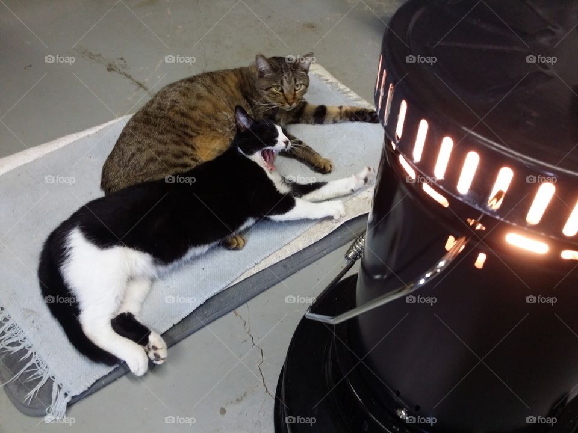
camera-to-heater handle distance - 99 centimeters.
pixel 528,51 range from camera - 91 centimeters.
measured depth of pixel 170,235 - 142 centimeters.
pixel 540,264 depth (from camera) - 88 centimeters.
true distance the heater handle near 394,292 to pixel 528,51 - 35 centimeters.
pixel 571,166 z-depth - 81 centimeters.
